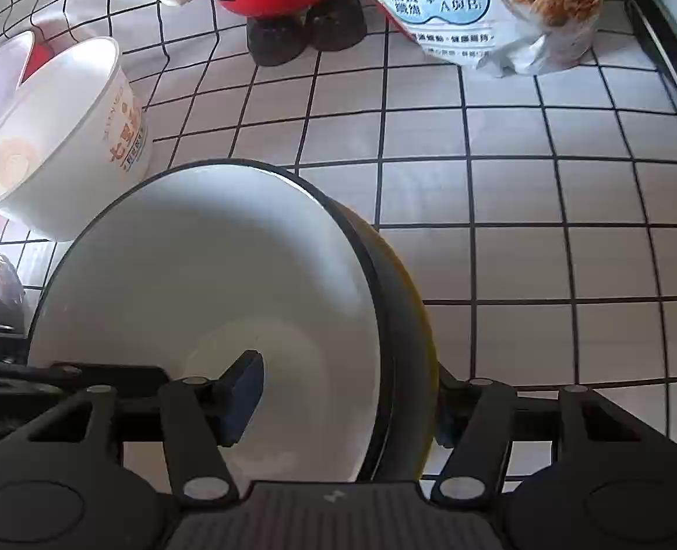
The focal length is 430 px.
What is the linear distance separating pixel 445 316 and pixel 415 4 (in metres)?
0.163

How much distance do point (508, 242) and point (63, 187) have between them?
0.243 metres

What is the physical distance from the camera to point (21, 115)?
0.830 feet

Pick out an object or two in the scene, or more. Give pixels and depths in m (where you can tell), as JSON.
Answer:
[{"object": "white bowl", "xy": [211, 285], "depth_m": 0.155}, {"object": "white paper noodle cup", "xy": [55, 138]}]

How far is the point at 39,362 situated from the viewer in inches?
4.95

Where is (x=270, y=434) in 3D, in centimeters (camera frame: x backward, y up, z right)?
(-13.7, -5.4, -2.3)

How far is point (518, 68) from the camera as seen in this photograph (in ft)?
0.739

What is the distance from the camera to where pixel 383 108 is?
245mm

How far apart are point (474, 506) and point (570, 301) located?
0.154 metres

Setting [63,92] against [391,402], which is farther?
[63,92]

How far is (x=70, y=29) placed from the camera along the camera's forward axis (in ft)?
0.954

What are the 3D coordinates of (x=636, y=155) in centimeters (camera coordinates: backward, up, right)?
(-19.4, 6.5, 16.7)

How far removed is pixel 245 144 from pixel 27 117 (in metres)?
0.188

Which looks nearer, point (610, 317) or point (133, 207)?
point (133, 207)

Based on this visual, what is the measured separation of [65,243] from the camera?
0.273m

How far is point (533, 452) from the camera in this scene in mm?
151

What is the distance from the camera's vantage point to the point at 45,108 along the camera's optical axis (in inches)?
10.25

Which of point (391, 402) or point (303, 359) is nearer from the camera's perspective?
point (391, 402)
